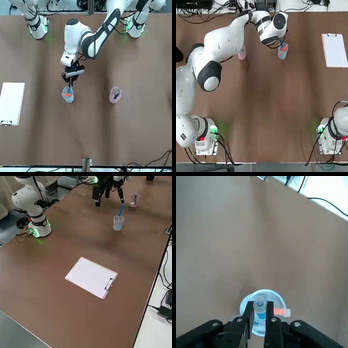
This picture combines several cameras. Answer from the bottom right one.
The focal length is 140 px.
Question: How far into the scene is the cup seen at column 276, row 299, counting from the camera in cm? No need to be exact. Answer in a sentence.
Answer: Seen from the camera, the cup seen at column 276, row 299 lies at a depth of 29 cm.

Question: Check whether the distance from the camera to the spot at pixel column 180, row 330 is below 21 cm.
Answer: no

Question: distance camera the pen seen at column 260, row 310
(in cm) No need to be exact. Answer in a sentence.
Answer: In camera coordinates, the pen seen at column 260, row 310 has a depth of 15 cm.

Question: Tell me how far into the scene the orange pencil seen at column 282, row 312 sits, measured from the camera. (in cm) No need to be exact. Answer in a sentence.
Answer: The distance from the camera to the orange pencil seen at column 282, row 312 is 27 cm.

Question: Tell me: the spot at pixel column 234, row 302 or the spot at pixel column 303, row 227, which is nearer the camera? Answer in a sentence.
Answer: Depth-wise, of the spot at pixel column 234, row 302 and the spot at pixel column 303, row 227, the nearer is the spot at pixel column 234, row 302.

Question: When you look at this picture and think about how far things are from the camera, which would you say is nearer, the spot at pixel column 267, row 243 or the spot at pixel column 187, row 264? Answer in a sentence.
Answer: Comparing how far the spot at pixel column 267, row 243 and the spot at pixel column 187, row 264 are from the camera, the nearer is the spot at pixel column 187, row 264.

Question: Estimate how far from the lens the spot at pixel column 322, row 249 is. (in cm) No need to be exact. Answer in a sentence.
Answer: Seen from the camera, the spot at pixel column 322, row 249 lies at a depth of 48 cm.

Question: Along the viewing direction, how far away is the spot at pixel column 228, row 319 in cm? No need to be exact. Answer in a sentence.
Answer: Measured from the camera, the spot at pixel column 228, row 319 is 34 cm away.

